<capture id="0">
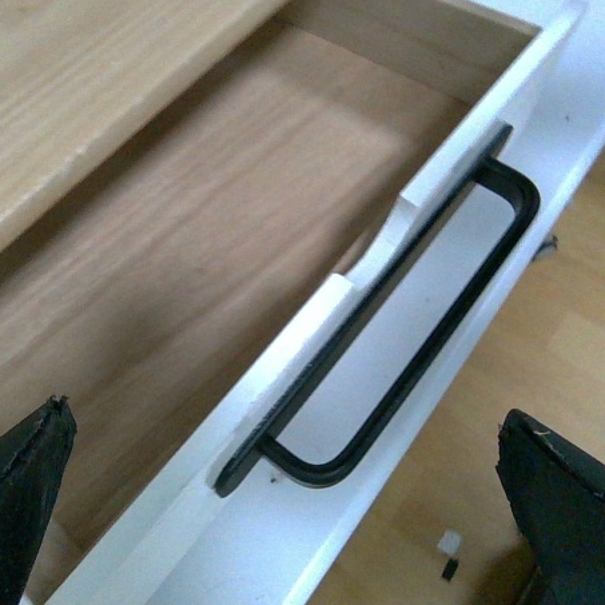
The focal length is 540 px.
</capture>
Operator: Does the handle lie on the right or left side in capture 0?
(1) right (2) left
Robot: 1
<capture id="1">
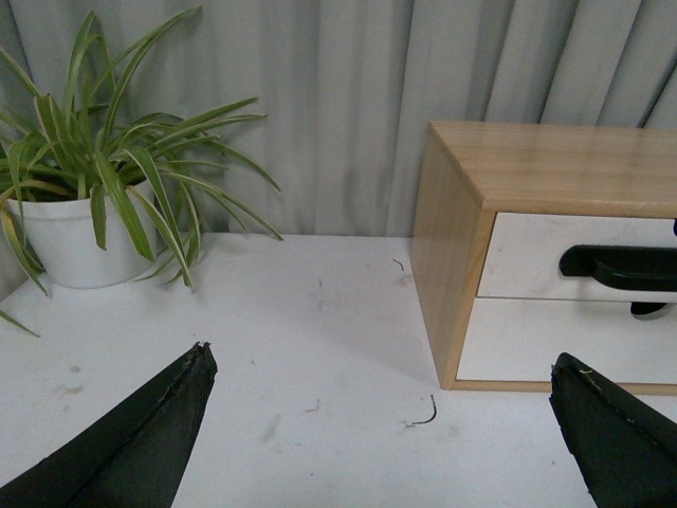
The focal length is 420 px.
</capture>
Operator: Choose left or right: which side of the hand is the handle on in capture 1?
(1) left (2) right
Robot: 2
